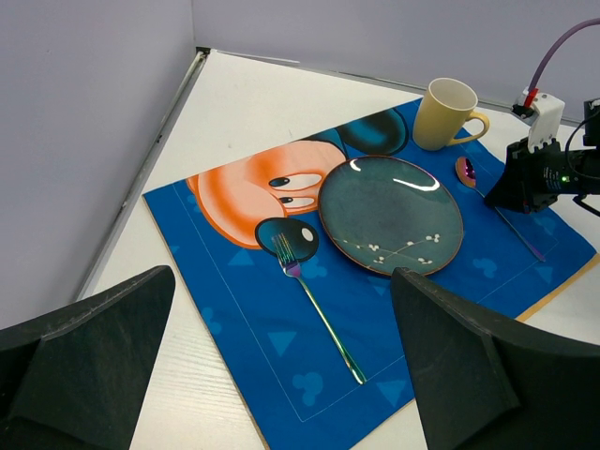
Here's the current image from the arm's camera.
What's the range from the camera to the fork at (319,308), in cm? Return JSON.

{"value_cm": 45.9}

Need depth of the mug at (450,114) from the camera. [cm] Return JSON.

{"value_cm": 56.7}

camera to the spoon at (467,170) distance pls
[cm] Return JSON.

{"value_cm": 61.0}

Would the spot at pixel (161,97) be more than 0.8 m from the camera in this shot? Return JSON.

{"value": false}

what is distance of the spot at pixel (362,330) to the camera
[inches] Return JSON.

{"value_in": 17.8}

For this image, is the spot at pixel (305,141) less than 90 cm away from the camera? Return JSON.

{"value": true}

